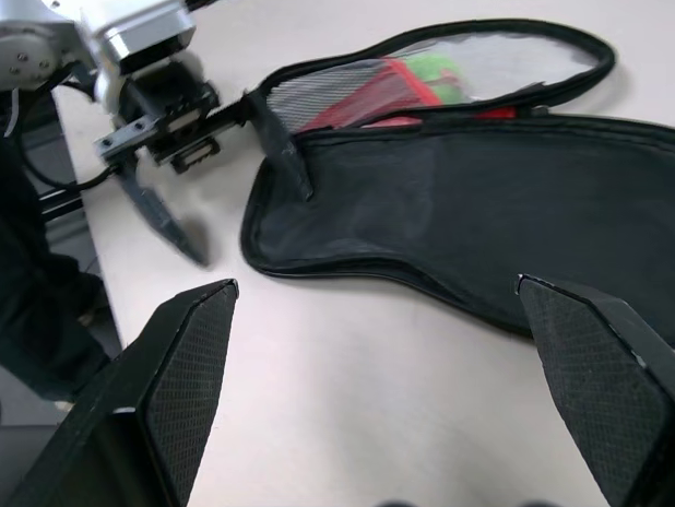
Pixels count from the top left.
which of the spot at 398,90 and the spot at 365,471 does the camera see from farther away
Answer:
The spot at 398,90 is farther.
How far away does the spot at 568,26 sit from the point where this was shot?
Answer:
That's 332 millimeters.
Estimate how far from the lens the spot at 447,28 is.
Answer:
Approximately 362 millimeters.
Quick one: depth of the spot at 342,145?
Answer:
Roughly 281 millimeters.
Find the distance between the spot at 553,331 and the camera.
Answer:
Close to 90 millimeters.
From the camera, how far is the spot at 172,323?
Answer:
The camera is 73 millimeters from the spot at 172,323.
How far is the spot at 447,28 located from the spot at 398,90?
Answer:
It's about 97 millimeters.
